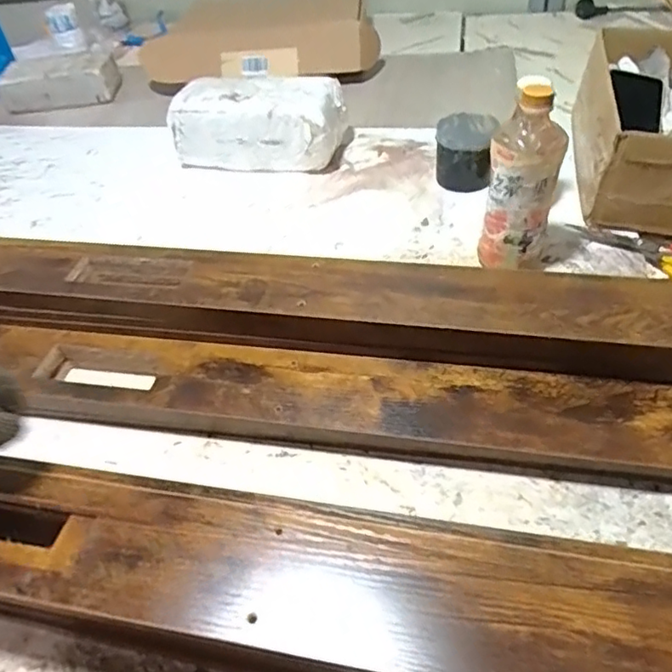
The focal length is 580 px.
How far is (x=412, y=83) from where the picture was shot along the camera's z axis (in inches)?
41.91

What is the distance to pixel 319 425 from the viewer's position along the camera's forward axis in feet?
1.657

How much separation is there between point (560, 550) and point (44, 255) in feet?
1.930

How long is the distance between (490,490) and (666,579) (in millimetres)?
160

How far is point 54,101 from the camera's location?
1145mm

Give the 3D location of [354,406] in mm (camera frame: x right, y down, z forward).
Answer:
(16, 62, 513)

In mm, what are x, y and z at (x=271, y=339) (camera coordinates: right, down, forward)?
(-63, 4, 568)

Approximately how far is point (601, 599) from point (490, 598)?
0.207 feet

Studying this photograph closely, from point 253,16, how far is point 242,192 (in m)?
0.421

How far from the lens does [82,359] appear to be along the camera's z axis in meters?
0.620

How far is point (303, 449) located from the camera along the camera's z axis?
1.743 feet

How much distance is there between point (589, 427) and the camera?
47.7 centimetres

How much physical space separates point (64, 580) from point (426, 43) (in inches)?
46.12

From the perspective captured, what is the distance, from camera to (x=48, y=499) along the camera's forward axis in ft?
1.378

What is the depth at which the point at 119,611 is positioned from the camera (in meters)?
0.357

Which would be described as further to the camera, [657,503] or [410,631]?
[657,503]

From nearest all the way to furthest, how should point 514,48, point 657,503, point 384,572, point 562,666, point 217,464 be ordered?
1. point 562,666
2. point 384,572
3. point 657,503
4. point 217,464
5. point 514,48

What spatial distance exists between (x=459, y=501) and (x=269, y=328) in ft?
0.766

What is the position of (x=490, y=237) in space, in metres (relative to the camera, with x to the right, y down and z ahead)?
(0.172, -0.109, 0.647)

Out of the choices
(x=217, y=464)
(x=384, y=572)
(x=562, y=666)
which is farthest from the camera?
(x=217, y=464)

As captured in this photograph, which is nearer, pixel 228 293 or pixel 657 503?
pixel 657 503

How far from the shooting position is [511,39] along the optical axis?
3.767 feet
